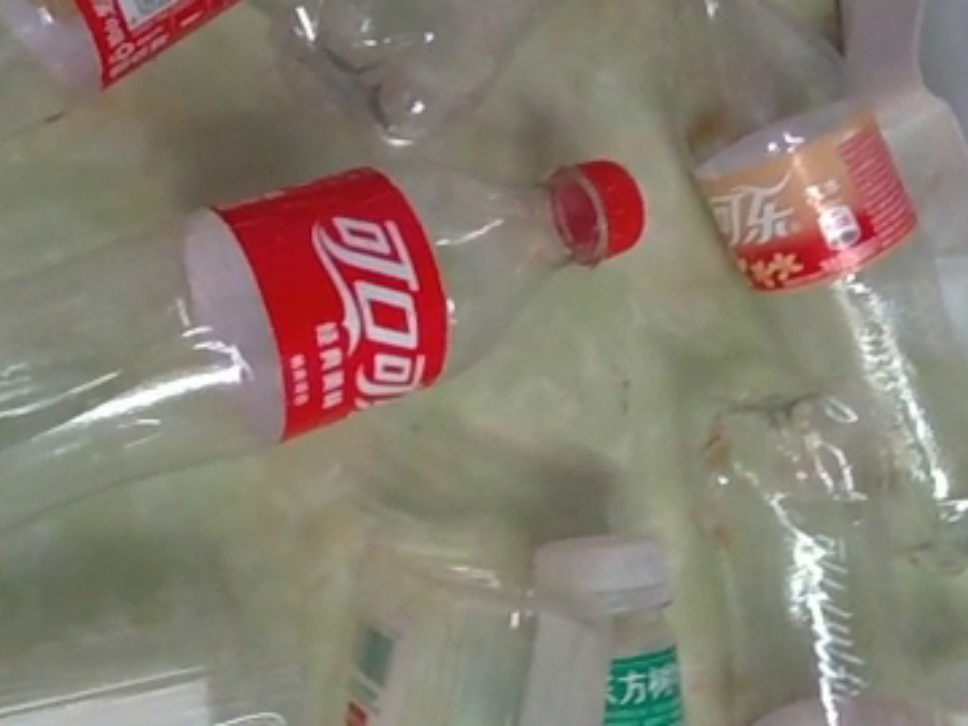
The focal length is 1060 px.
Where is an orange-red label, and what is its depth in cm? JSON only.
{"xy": [813, 213], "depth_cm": 33.8}
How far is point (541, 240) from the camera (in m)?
0.303
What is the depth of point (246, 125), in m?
0.305
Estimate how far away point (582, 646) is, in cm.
28.7
